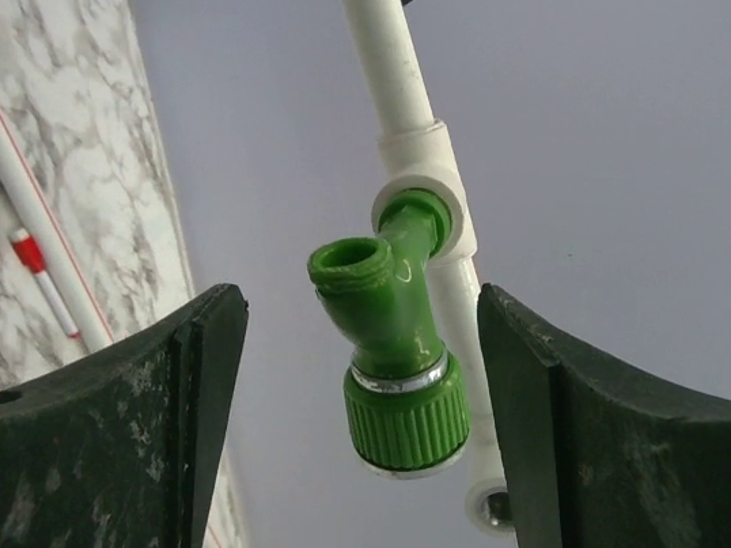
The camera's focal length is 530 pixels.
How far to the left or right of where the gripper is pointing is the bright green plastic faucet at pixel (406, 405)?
0.013 m to the right.

